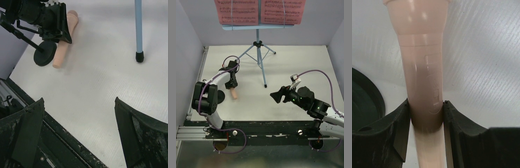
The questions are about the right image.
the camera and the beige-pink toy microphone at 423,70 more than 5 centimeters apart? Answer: Yep.
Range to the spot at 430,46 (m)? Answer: 0.101 meters.
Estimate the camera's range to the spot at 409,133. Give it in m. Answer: 0.205 meters.
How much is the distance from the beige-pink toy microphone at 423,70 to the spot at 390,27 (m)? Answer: 0.067 meters.
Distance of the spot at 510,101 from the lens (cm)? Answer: 16.5 centimeters.
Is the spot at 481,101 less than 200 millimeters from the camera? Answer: Yep.
